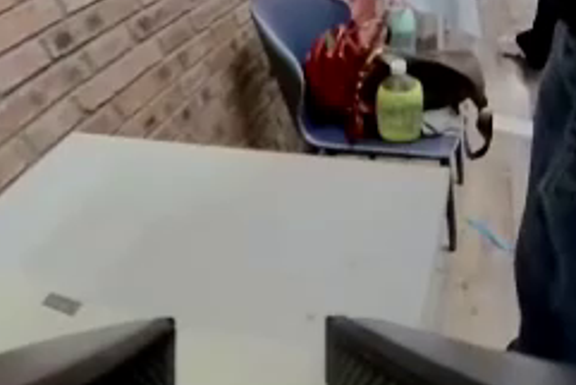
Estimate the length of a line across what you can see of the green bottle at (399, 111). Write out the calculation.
True span ≈ 19.2 cm
Edges: (399, 58), (399, 142)
Span in the image = 142 - 58 = 84 px
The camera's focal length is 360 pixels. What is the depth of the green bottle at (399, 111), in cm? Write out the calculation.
Distance = focal length × true span / span in the image = 360 × 19.2 / 84 = 82.3 cm
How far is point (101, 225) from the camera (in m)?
0.385
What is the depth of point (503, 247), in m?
1.001
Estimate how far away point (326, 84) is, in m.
0.886
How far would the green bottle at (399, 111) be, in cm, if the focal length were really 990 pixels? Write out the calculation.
Distance = focal length × true span / span in the image = 990 × 19.2 / 84 = 226.3 cm
